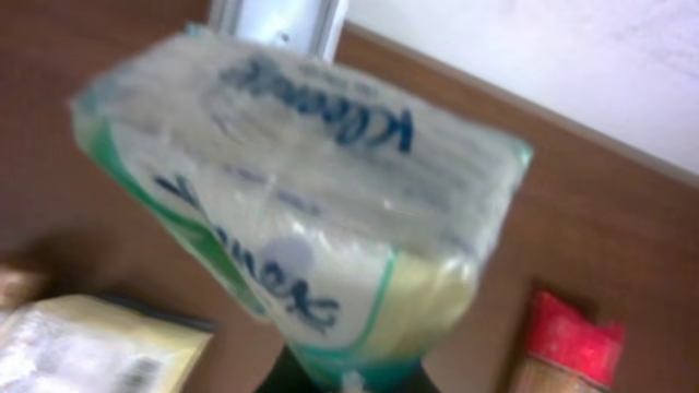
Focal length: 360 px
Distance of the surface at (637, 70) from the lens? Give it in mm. 307 mm, roughly.
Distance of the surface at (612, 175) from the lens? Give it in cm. It's 42.1 cm away.
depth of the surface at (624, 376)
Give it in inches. The camera is 15.0 in from the surface at (624, 376).
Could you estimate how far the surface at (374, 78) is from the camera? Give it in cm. 37.0 cm from the camera.
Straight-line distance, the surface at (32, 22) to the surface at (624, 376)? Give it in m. roughly 0.675 m
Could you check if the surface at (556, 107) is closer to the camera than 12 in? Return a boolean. False
